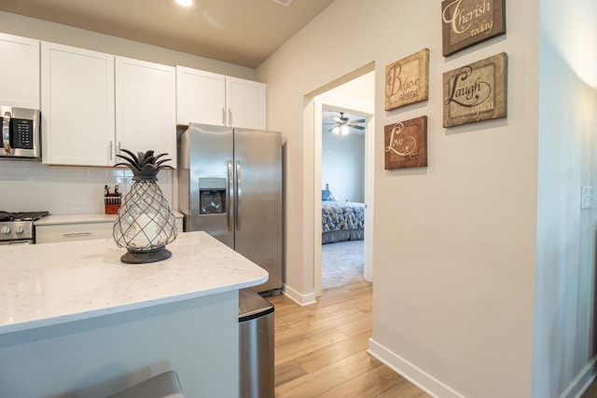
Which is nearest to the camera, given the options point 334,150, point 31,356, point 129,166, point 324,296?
point 31,356

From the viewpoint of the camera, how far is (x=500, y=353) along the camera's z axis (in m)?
1.38

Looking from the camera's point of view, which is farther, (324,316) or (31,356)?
(324,316)

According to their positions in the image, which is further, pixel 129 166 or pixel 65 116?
pixel 65 116

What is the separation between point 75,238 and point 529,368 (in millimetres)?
3161

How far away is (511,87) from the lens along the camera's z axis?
1314 mm

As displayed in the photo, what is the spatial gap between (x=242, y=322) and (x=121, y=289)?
65cm

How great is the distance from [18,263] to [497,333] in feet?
6.92

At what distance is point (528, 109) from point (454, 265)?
820mm

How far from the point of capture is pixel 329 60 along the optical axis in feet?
8.14

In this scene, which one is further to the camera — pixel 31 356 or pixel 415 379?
pixel 415 379

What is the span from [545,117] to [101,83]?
332 cm

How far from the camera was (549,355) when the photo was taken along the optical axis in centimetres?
140

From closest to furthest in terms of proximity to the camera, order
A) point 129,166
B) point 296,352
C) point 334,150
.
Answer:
point 129,166
point 296,352
point 334,150

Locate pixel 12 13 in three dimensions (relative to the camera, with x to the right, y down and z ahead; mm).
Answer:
(-2580, -1675, 2615)

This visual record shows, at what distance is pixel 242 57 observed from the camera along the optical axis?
136 inches

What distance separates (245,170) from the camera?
2.96 m

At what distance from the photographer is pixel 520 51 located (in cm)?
129

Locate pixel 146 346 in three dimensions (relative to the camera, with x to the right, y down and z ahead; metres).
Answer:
(-0.49, 0.47, 0.93)

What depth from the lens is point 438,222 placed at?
1.64m

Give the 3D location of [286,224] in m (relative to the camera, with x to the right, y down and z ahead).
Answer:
(-0.13, 0.28, 3.20)

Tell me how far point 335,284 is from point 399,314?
5.53 ft

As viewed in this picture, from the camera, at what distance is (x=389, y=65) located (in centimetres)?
188
